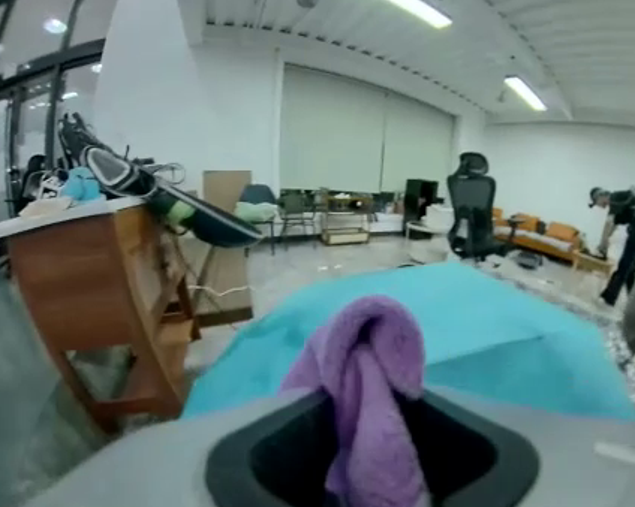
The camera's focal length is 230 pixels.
Question: Tell me the distance from the viewpoint to pixel (509, 111). [feet] A rough figure will do.
Answer: 11

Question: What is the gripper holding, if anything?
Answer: The gripper is holding a purple cloth.

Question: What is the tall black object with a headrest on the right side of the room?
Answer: An office chair

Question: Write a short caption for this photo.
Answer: A wide-angle view from a gripper in a bright white room with furniture and a person bending over at the right.

Question: What's the distance to pixel (351, 249) from the camera position, in feet? A rough figure will do.
Answer: 10

